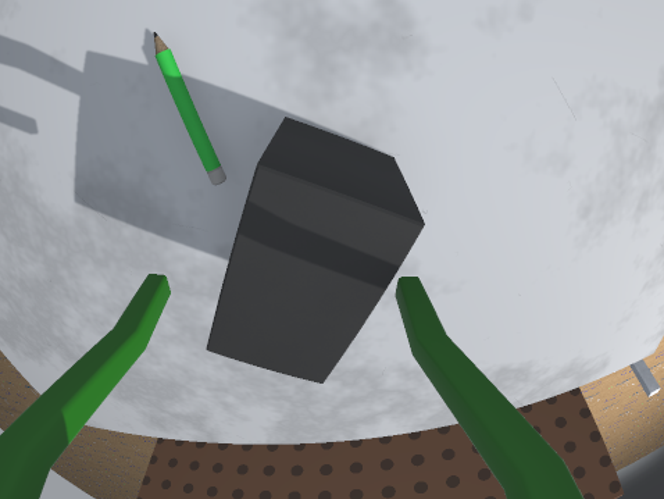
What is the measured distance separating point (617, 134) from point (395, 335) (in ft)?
0.67

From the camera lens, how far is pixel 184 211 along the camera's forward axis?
195mm

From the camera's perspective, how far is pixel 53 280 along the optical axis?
23.2cm

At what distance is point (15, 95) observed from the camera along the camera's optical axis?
0.482ft

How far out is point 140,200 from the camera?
7.51 inches

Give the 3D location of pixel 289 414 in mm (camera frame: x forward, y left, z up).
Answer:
(315, 38, -160)

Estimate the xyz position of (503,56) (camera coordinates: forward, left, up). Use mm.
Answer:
(145, -89, 94)

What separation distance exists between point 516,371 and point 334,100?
0.28 meters

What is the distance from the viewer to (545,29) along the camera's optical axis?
0.14 m

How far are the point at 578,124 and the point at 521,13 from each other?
0.07 metres

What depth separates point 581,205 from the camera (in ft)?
0.62

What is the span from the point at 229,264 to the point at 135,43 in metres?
0.13

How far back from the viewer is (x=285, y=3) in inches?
5.26

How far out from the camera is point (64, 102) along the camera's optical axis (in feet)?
0.50
